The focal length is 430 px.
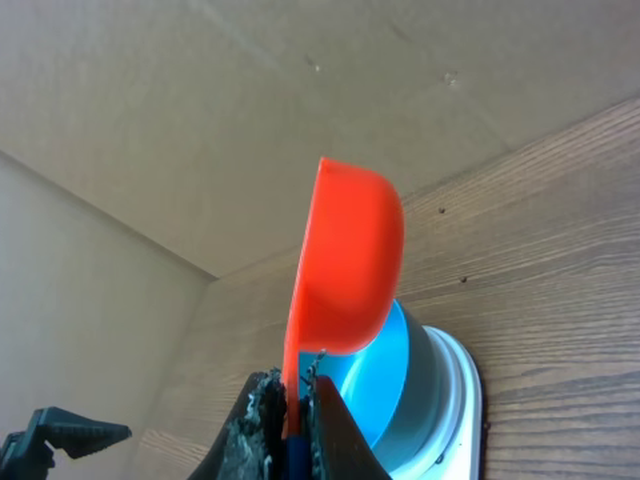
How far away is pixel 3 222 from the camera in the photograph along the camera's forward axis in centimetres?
81.9

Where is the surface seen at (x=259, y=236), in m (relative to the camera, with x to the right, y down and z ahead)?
(-0.116, -0.006, 0.825)

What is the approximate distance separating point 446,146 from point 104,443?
1.569 ft

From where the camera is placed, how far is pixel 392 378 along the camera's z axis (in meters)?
0.402

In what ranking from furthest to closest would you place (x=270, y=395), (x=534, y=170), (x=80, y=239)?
(x=80, y=239), (x=534, y=170), (x=270, y=395)

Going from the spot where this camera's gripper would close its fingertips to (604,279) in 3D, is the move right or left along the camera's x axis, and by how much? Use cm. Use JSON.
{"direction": "right", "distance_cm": 22.2}

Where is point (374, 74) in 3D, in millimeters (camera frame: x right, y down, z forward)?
(57, -176, 460)

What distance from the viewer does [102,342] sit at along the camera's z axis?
901 millimetres

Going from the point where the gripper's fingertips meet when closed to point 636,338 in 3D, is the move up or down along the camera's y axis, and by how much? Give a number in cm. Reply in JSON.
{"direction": "down", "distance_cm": 3.3}

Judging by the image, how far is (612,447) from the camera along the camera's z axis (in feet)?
0.918

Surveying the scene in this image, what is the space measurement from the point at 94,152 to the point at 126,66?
24.8 centimetres

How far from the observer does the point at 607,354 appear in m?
0.310

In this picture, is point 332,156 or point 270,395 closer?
point 270,395

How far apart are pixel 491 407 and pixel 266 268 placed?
1.897 ft

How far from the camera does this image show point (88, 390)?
875 mm

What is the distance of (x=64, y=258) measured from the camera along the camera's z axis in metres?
0.875

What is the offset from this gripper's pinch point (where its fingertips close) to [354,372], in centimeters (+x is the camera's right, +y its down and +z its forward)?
(3.8, 10.0, 34.7)

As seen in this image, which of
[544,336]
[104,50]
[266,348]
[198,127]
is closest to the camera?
[544,336]

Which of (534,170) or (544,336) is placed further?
(534,170)

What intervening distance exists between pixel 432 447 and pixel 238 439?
315mm

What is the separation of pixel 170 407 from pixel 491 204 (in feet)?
2.480

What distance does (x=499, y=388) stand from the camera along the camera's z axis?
0.359 metres

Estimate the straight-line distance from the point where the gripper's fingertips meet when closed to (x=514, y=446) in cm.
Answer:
29.9

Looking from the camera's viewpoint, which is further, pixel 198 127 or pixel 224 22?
pixel 198 127

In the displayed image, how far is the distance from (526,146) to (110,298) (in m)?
0.845

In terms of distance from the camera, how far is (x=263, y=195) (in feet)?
2.312

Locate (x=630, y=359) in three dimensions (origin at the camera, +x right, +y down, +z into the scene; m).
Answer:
(0.209, 0.080, 0.297)
